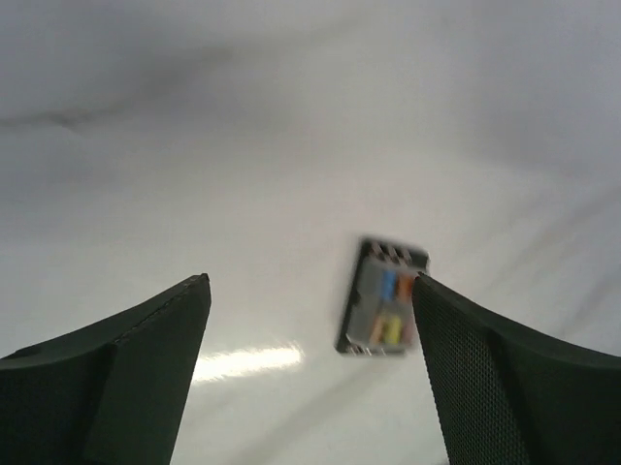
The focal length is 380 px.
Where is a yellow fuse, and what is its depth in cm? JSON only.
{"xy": [393, 326], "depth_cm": 30.1}
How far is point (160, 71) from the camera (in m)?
0.19
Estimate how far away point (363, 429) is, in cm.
30.3
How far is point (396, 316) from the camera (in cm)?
30.1
